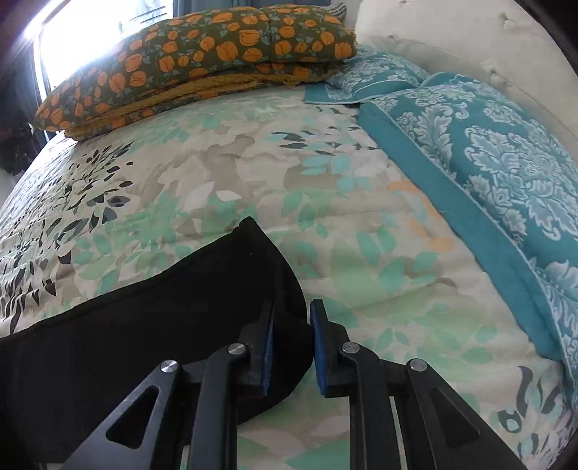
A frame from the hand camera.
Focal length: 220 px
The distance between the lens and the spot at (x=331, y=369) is 0.069 meters.
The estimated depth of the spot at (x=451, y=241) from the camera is 0.189 meters.
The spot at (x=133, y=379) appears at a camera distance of 0.104 meters.
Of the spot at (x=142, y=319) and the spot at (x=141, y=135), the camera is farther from the spot at (x=141, y=135).
